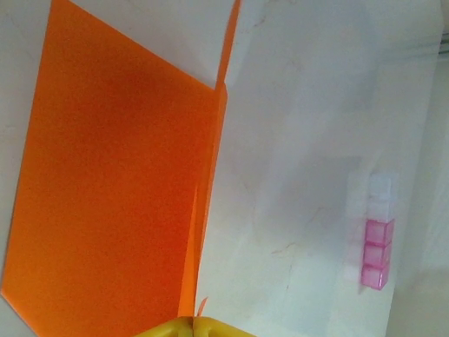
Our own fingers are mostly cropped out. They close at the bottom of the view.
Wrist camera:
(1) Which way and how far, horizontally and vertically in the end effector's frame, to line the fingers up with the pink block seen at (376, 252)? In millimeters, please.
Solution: right: 224; down: 154
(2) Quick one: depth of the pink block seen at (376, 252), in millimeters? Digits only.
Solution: 410
